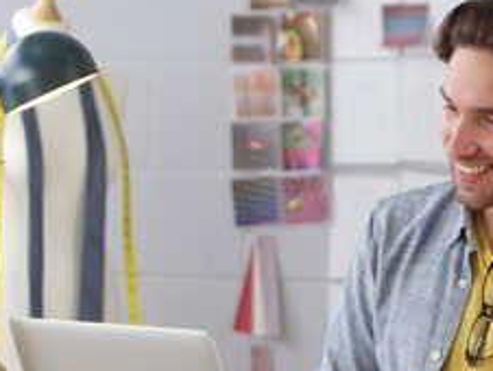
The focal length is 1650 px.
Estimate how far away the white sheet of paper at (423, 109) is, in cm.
432.8
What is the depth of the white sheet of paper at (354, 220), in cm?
437.9
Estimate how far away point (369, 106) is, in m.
4.369
